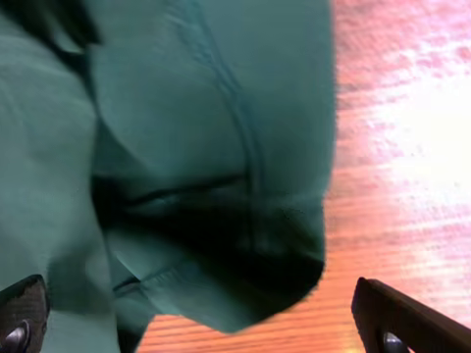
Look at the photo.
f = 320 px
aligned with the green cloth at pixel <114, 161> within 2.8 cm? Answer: no
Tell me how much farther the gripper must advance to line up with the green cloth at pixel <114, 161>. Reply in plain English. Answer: Projected onto the approach axis, the distance from the fingertips to the green cloth at pixel <114, 161> comes to 0.7 in.
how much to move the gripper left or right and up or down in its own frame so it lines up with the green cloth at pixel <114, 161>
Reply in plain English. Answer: The sideways and vertical offset from the gripper's axis to the green cloth at pixel <114, 161> is 1.1 in to the left and 1.4 in up.
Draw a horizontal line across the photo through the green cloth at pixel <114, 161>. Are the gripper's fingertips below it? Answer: Yes.
